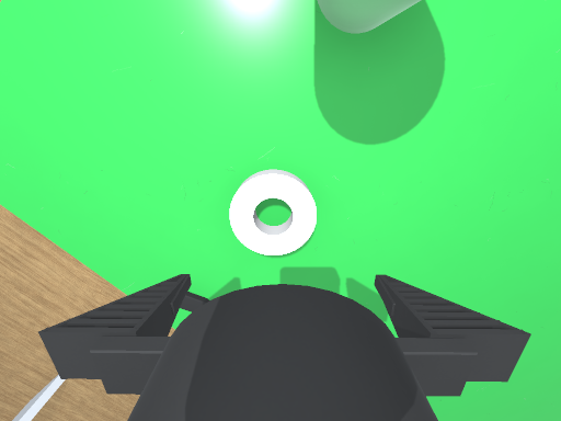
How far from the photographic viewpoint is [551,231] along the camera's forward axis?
0.720 ft

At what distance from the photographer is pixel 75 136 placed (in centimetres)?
18.8

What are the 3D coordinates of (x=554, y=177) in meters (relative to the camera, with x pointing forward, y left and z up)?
(0.202, -0.232, 0.028)

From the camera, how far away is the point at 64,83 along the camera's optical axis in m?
0.175

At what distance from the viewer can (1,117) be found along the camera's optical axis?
183mm

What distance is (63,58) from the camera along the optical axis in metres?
0.170

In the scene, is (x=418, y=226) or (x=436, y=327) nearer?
(x=436, y=327)

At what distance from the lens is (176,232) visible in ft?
0.710

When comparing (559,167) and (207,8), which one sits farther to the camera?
(559,167)

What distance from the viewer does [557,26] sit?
0.546 ft

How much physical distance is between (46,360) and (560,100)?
7.485 ft

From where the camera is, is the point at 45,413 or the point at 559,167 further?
the point at 45,413

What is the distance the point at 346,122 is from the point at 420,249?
5.41 inches

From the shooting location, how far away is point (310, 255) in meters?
0.226

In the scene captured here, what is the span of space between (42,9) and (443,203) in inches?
13.10

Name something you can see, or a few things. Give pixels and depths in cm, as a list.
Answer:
- plug (193,302): 23.3 cm

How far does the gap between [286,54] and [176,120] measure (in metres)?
0.095

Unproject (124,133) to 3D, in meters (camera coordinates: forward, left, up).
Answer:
(0.187, 0.123, 0.061)
